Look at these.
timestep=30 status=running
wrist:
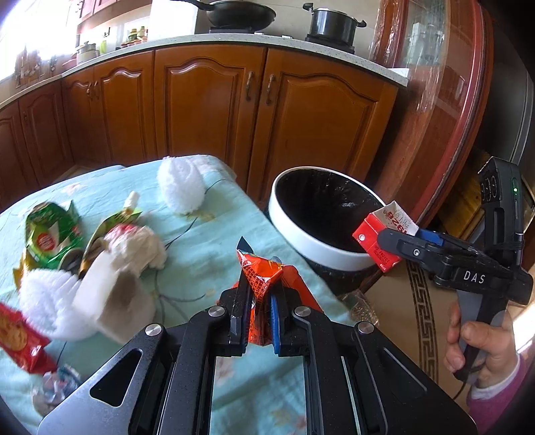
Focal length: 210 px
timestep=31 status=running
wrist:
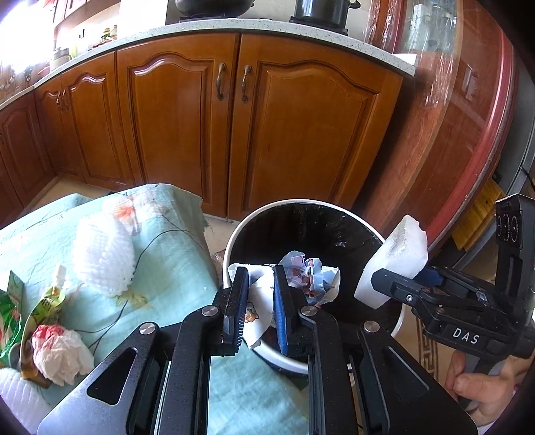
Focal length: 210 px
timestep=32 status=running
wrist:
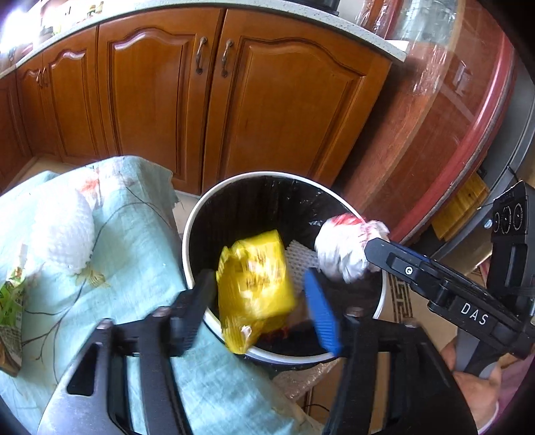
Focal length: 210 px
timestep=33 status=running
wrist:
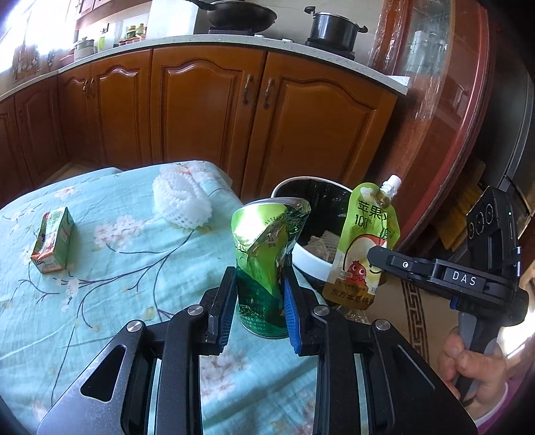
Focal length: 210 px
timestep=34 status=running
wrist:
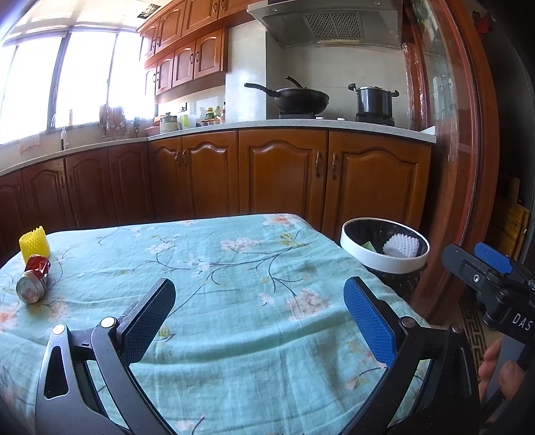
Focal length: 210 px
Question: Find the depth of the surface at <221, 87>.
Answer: about 157 cm

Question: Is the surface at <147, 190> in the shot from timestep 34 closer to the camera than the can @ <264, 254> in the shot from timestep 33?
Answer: no

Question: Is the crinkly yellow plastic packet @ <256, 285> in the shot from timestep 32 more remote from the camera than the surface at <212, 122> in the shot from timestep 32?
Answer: no

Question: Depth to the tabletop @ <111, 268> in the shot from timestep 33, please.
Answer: about 19 cm

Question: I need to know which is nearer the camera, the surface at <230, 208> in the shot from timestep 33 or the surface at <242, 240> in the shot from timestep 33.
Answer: the surface at <242, 240> in the shot from timestep 33

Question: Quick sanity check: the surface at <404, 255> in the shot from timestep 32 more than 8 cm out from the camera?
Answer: yes

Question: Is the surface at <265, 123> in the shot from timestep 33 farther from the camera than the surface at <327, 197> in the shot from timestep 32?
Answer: yes

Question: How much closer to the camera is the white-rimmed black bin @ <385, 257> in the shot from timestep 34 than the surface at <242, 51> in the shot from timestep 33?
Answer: 22 cm

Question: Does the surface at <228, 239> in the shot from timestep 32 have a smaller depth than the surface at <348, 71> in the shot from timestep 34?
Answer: yes

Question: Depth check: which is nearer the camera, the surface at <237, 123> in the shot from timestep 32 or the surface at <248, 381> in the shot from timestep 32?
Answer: the surface at <248, 381> in the shot from timestep 32

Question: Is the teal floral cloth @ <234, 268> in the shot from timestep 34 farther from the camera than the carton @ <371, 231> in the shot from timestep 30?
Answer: yes

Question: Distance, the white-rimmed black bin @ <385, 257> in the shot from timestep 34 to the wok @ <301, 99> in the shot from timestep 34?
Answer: about 96 cm

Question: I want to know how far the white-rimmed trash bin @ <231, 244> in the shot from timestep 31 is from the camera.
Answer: about 20 cm

